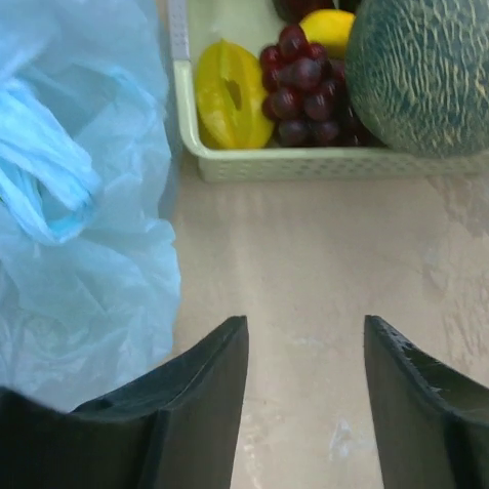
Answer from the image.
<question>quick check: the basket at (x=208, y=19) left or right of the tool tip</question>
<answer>left</answer>
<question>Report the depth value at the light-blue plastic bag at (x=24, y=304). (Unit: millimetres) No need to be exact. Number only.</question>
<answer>168</answer>
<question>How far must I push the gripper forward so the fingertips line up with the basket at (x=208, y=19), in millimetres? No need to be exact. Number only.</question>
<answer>312</answer>
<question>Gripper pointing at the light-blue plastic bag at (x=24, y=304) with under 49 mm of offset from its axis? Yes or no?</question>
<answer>No</answer>
